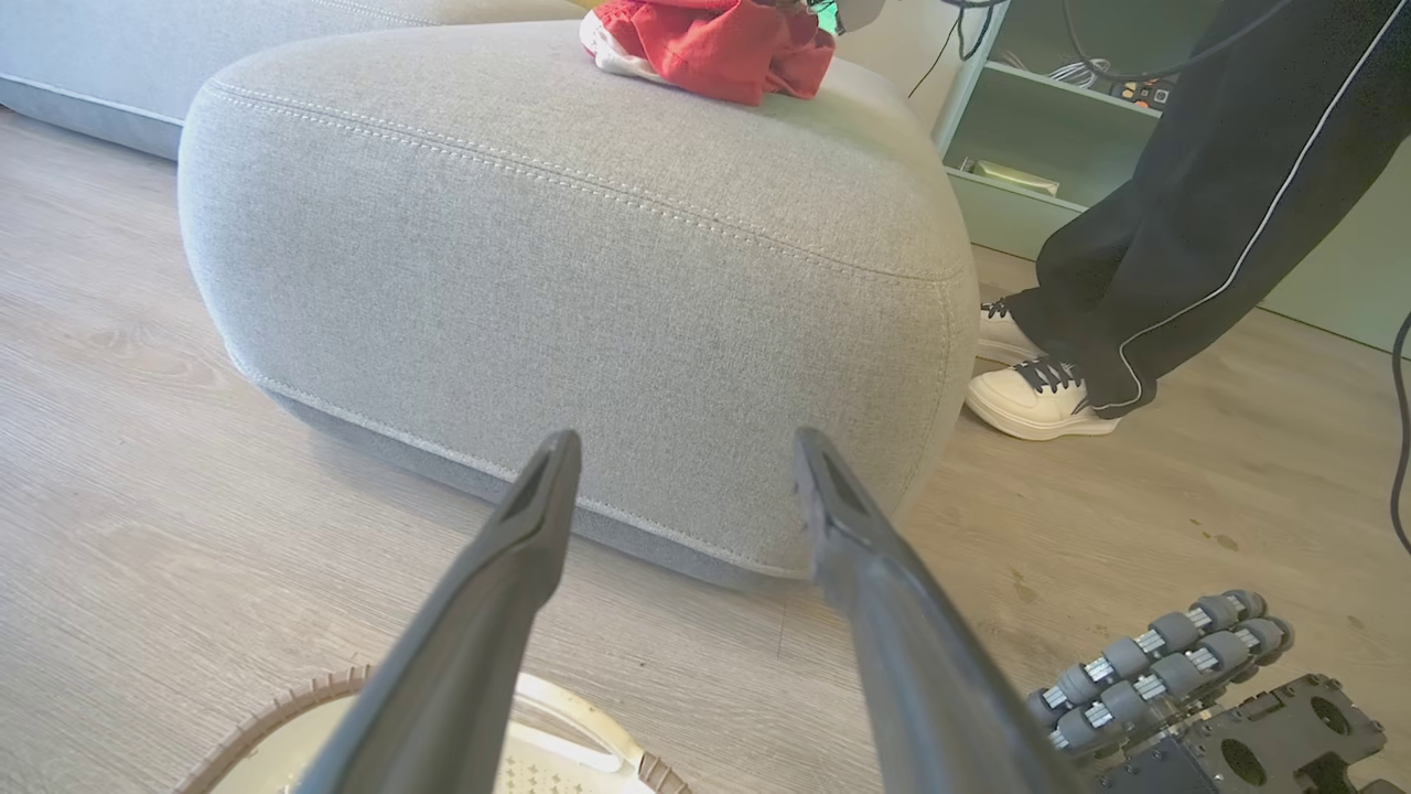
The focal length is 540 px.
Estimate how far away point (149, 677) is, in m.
0.350
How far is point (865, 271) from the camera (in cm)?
28.8
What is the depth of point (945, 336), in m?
0.301
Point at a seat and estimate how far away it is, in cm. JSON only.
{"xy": [574, 288], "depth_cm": 30.7}
